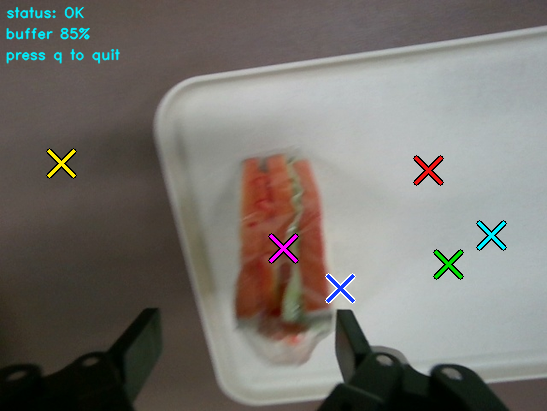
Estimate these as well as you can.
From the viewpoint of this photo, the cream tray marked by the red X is 22.8 centimeters away.
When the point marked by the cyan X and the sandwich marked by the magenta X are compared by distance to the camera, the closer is the sandwich marked by the magenta X.
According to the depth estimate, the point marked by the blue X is 25.9 centimeters from the camera.
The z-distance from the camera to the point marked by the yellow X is 22.9 centimeters.
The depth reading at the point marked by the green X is 25.2 centimeters.
